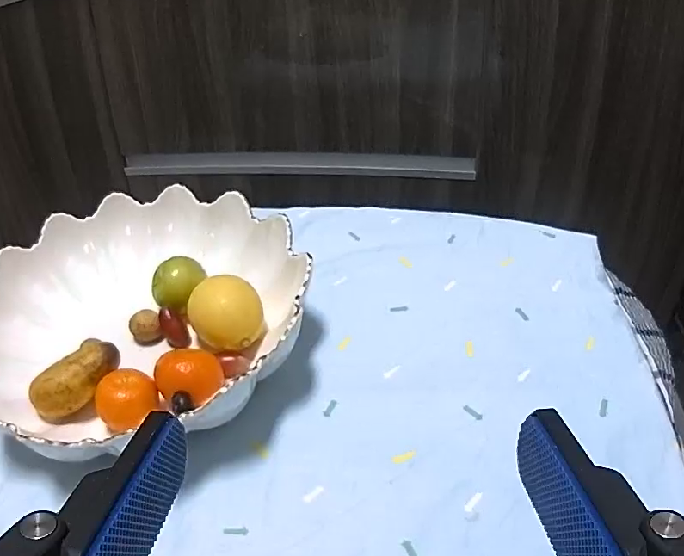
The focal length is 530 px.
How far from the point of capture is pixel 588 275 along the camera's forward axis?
44.2 centimetres

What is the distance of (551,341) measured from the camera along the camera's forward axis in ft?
1.288

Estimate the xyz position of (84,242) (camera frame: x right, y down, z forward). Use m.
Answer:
(-0.240, -0.033, 0.454)

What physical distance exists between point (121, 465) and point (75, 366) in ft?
0.907

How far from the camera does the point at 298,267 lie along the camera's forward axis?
1.280 ft

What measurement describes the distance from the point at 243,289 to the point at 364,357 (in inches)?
4.06

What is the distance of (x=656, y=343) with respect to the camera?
38.5 cm

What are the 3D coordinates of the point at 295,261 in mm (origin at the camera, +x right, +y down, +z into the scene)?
(-35, -12, 396)

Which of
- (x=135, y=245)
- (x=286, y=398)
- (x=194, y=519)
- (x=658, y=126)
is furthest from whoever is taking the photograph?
(x=658, y=126)

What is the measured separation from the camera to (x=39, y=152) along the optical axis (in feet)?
2.800

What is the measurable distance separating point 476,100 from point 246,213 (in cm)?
42.6

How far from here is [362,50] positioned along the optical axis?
0.691 meters

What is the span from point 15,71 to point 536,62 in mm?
854

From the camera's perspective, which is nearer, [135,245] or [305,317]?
[305,317]

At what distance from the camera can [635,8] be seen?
582mm

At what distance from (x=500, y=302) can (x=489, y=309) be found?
0.013 meters

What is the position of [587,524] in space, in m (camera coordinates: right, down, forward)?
(0.041, 0.041, 0.075)

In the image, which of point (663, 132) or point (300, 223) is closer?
point (300, 223)

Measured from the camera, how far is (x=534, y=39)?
25.25 inches

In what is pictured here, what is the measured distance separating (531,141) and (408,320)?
1.487 ft

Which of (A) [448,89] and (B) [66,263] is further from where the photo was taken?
(A) [448,89]

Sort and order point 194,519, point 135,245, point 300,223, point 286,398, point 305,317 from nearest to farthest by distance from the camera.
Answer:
point 194,519
point 286,398
point 305,317
point 135,245
point 300,223

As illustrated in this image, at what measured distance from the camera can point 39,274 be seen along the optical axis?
421mm
